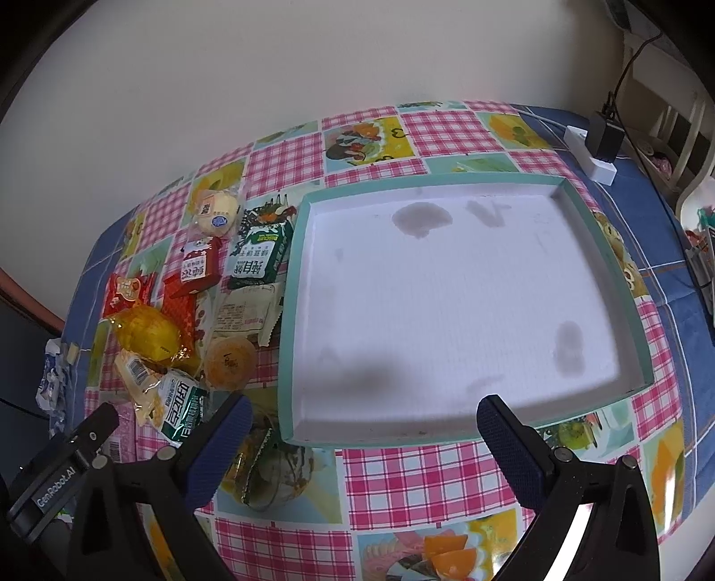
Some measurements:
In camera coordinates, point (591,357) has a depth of 0.163 m.
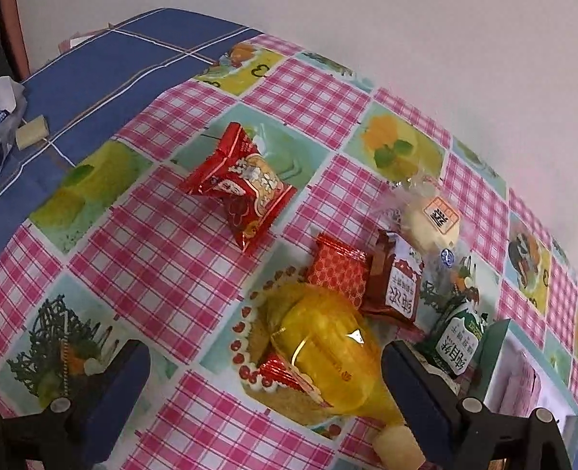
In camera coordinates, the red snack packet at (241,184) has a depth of 0.192 m.
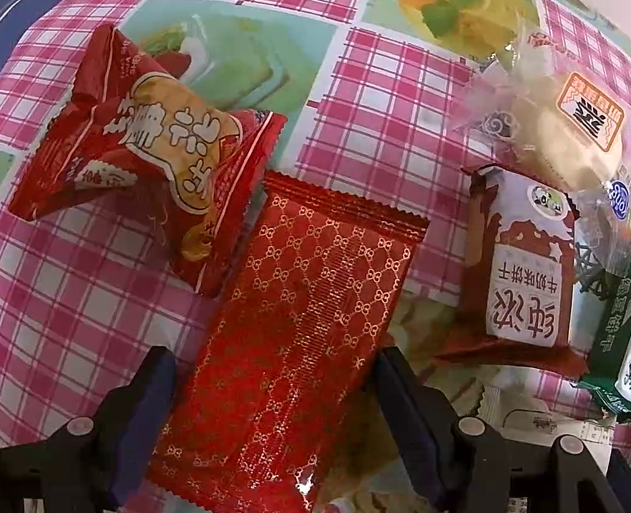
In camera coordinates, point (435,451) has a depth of 0.071 m.
